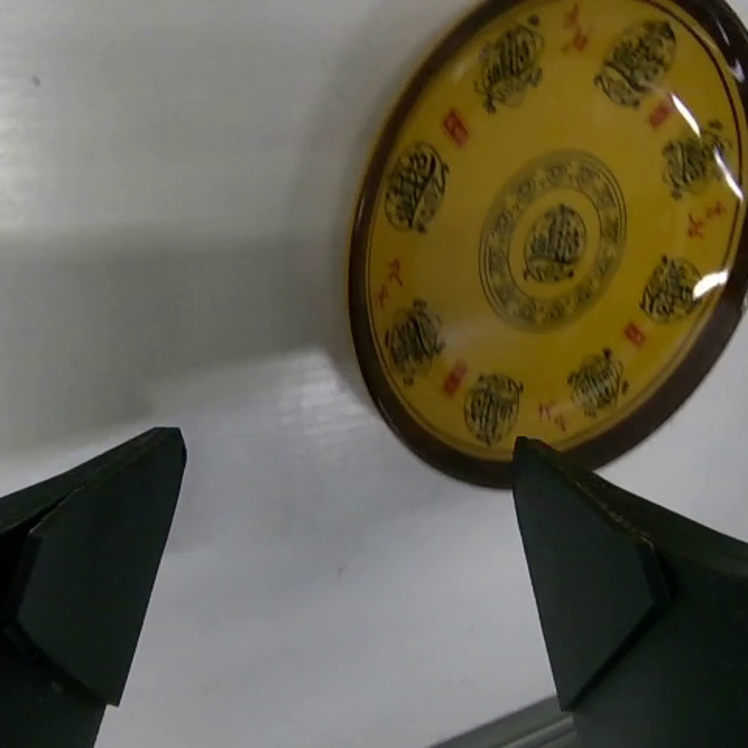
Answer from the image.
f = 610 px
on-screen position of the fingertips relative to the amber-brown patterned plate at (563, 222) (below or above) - below
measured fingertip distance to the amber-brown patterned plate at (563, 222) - 10.0 centimeters
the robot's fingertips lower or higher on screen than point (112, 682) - higher
